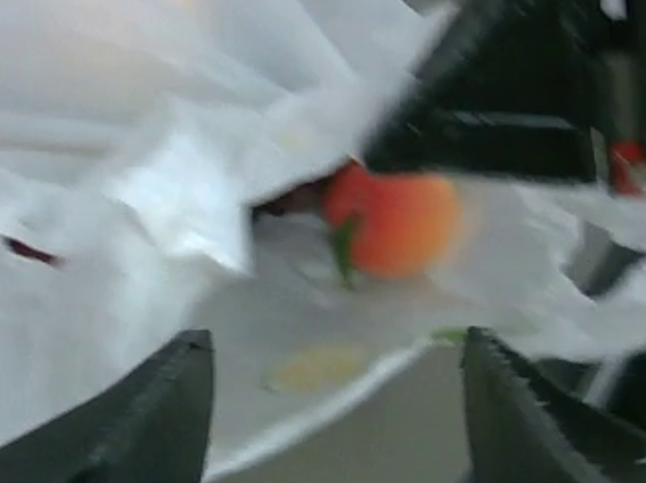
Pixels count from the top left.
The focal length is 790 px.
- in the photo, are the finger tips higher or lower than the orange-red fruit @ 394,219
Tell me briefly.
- The finger tips are lower in the photo.
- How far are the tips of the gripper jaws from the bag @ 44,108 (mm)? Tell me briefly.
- Straight-line range from the fingertips to the bag @ 44,108: 241 mm.
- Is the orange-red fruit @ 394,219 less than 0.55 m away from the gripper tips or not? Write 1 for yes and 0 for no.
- 1
